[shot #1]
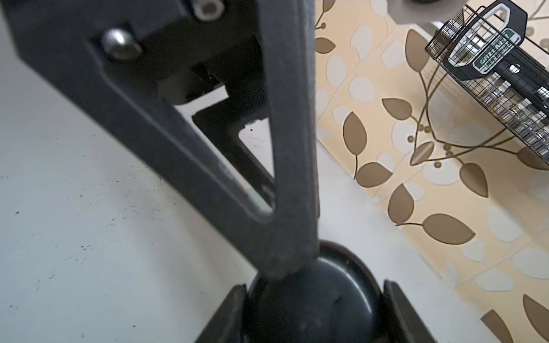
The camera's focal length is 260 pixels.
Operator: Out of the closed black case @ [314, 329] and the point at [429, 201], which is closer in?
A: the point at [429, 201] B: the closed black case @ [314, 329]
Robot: B
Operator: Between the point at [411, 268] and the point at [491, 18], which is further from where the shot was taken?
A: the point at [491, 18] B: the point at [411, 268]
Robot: B
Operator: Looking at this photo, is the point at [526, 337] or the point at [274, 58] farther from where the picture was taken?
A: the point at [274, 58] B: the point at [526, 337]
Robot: B
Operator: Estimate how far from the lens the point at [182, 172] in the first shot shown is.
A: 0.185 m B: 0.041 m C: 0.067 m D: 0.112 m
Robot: C
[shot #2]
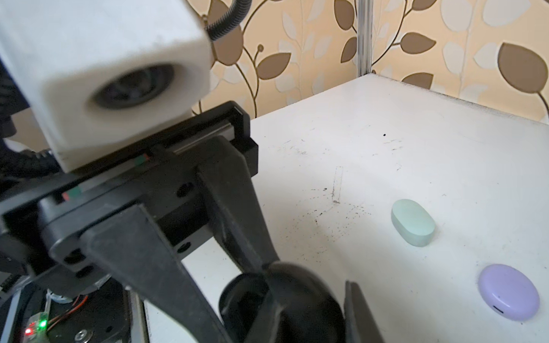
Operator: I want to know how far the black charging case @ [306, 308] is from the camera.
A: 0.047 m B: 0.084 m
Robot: B
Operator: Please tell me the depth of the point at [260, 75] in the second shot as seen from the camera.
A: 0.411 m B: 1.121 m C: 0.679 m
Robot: C
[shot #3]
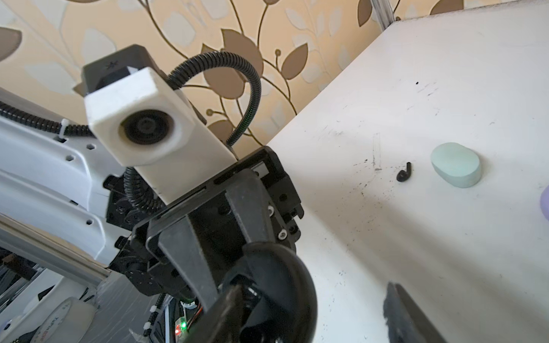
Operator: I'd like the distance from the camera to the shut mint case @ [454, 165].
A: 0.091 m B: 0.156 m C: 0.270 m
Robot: C
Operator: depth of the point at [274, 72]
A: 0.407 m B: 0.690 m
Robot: B
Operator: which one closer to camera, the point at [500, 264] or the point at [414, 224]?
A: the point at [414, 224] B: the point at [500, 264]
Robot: B
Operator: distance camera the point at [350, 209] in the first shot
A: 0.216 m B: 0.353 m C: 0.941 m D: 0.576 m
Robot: D
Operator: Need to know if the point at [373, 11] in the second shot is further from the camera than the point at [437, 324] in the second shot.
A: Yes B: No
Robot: A
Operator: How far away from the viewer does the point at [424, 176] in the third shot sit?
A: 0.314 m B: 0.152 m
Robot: A
